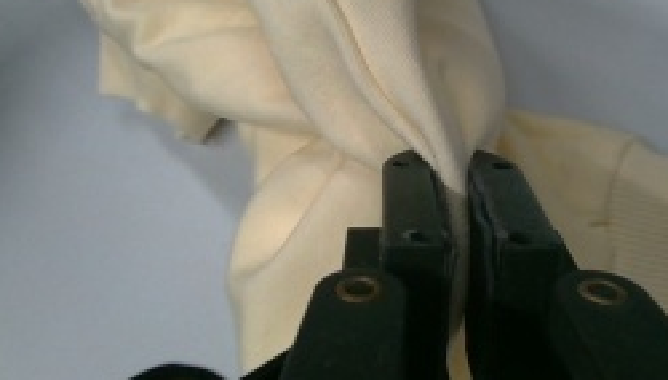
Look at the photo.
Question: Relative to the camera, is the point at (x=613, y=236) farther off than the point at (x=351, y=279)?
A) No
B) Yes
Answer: B) Yes

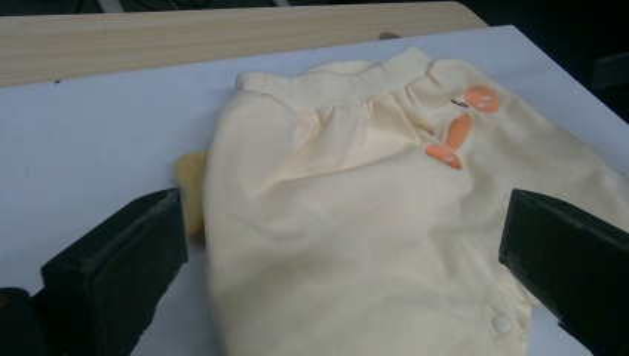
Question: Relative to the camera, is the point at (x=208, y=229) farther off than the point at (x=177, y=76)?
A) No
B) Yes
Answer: A) No

